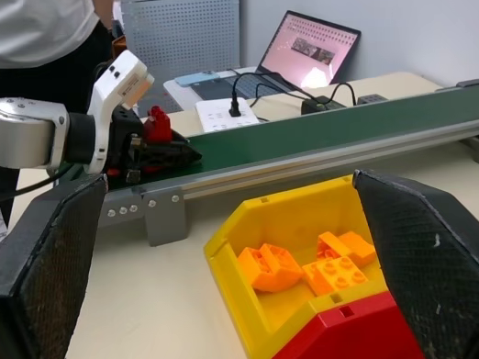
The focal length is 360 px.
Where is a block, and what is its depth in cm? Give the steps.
Location: (326, 275)
Edges: (307, 282), (357, 268)
Size in pixels = √((357 − 307)² + (282 − 268)²) = 52 px
Physical size ≈ 4.2 cm
Distance from the camera = focal length × physical size ÷ size in pixels = 360 × 4.2 ÷ 52 = 29.1 cm
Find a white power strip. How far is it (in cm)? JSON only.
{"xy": [216, 118], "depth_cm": 61.2}
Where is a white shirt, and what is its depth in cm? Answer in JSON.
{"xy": [12, 4], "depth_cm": 77.9}
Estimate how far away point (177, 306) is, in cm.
32.0
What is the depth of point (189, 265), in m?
0.354
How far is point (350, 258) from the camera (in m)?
0.322
